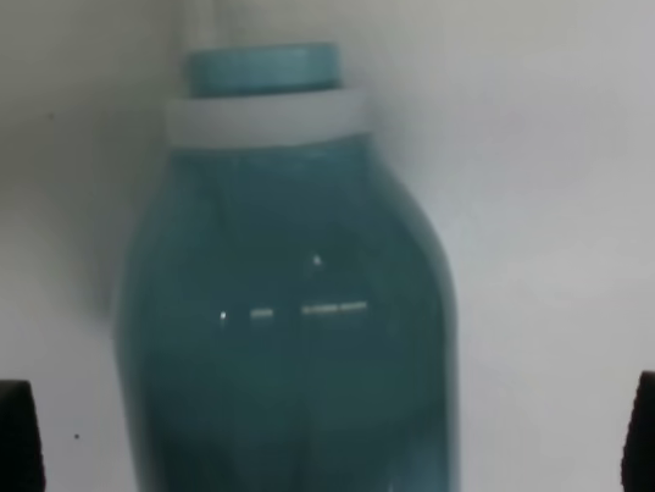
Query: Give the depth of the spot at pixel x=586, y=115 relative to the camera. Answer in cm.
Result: 20 cm
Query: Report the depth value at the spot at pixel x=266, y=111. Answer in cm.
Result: 18 cm
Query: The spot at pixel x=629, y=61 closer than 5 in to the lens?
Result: No
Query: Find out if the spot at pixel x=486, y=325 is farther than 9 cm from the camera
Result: Yes
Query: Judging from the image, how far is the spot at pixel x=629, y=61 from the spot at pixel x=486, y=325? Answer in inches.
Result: 3 in
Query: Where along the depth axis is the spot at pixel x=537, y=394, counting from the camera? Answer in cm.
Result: 21 cm
